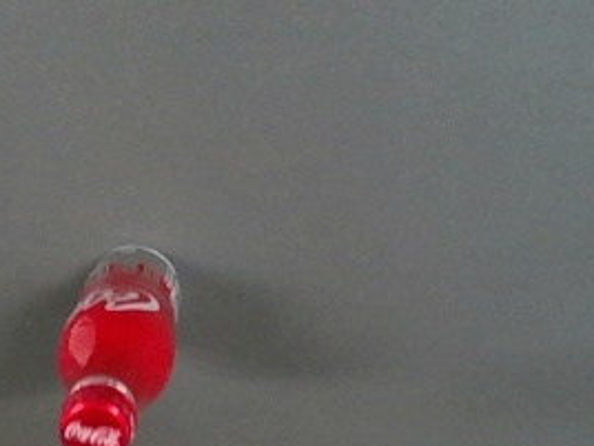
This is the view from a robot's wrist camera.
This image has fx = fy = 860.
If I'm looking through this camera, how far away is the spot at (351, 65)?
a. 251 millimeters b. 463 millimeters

b

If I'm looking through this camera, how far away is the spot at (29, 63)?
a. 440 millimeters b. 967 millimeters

a

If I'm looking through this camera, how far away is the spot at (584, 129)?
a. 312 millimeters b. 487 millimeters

b

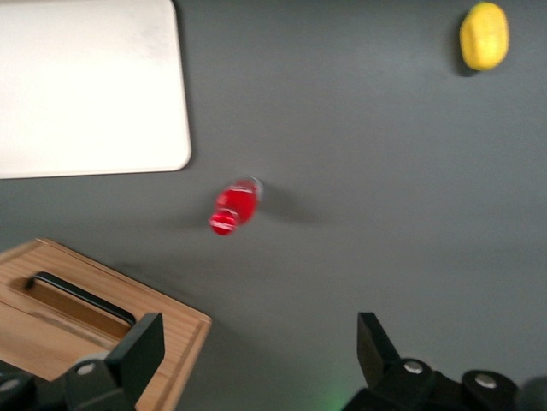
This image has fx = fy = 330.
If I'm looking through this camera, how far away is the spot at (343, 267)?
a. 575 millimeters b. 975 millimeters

a

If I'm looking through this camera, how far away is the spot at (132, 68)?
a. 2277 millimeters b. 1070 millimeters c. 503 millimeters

c

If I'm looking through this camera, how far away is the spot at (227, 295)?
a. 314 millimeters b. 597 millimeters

b

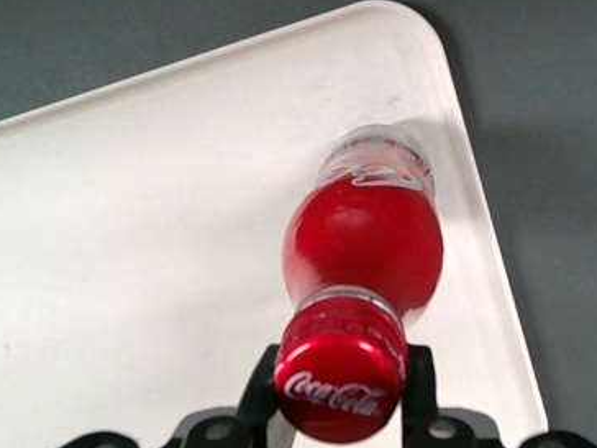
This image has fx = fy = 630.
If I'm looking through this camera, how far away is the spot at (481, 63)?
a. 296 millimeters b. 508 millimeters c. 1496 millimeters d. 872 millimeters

a

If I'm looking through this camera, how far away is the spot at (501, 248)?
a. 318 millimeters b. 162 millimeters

a

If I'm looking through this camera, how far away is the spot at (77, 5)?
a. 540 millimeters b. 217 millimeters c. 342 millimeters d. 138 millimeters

c

